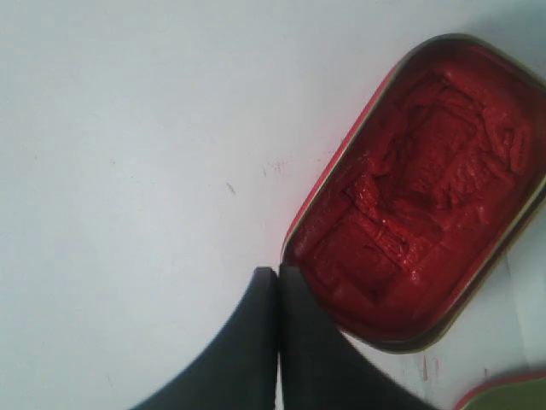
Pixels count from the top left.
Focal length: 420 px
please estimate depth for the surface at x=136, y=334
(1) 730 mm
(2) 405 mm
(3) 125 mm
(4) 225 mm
(4)

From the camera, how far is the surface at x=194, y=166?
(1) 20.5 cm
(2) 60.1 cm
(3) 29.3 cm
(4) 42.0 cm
(1)

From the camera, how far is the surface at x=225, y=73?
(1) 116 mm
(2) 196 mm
(2)

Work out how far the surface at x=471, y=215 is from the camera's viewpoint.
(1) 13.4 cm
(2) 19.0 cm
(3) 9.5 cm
(2)

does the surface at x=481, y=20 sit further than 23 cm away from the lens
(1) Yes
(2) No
(2)

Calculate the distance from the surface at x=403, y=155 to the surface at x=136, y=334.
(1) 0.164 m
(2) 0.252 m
(1)

